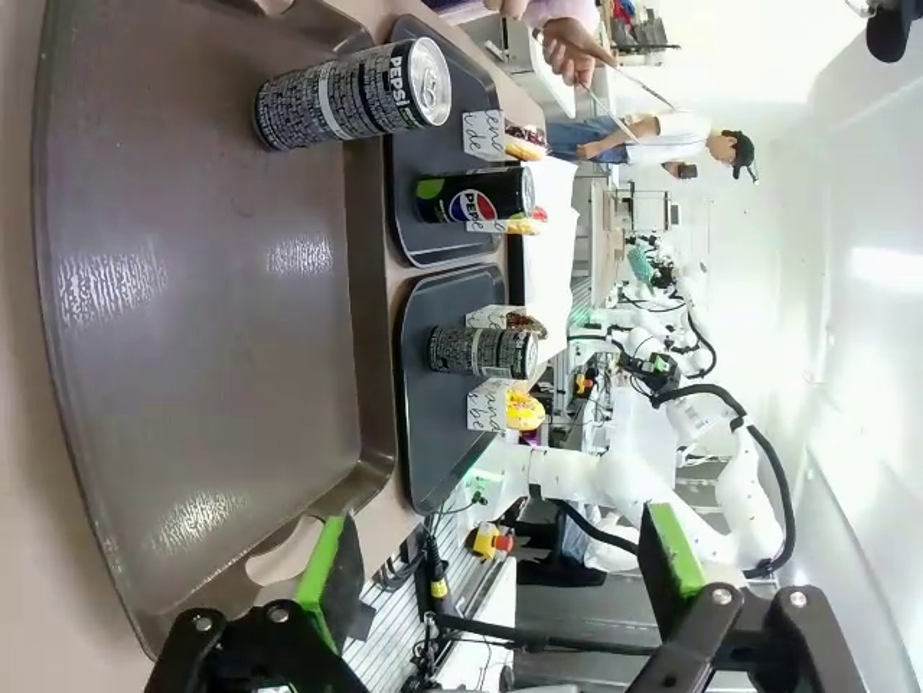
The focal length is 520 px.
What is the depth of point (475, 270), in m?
0.712
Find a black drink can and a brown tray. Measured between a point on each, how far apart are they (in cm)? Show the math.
Black drink can: at (482, 352), depth ≈ 57.4 cm
Brown tray: at (217, 314), depth ≈ 32.1 cm
Offset in the image plane ≈ 19.0 cm
Depth offset = 57.4 − 32.1 = 25.3 cm
Distance = √(offset in the image plane² + depth offset²) = √(19.0² + 25.3²) = 31.6 cm
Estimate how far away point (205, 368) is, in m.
0.313
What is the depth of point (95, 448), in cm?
22.6
